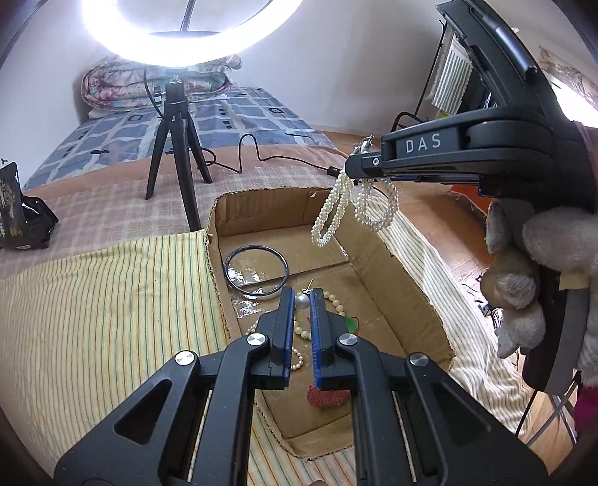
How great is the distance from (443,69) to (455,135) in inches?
76.64

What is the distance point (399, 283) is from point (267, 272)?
0.145 meters

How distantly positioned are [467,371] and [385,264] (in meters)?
0.189

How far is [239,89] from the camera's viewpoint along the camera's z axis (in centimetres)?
115.1

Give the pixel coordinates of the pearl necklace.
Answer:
(333,216)

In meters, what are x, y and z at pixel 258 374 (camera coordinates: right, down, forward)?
(-0.013, 0.045, 0.064)

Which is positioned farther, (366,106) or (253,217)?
(366,106)

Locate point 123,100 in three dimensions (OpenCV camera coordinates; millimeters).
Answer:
(-755, -580, 636)

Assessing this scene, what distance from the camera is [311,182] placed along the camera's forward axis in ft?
1.406

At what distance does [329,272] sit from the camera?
273mm

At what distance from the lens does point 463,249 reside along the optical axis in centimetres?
97.3

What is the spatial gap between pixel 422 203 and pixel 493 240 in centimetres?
128.6

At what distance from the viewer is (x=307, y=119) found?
1.613 meters

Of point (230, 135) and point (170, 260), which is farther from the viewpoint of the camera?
point (230, 135)

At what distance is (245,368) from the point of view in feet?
0.203

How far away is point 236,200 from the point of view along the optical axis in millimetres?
257

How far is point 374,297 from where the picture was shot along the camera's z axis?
0.256 meters

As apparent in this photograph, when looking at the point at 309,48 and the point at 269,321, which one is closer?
the point at 269,321

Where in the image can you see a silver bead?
(302,300)
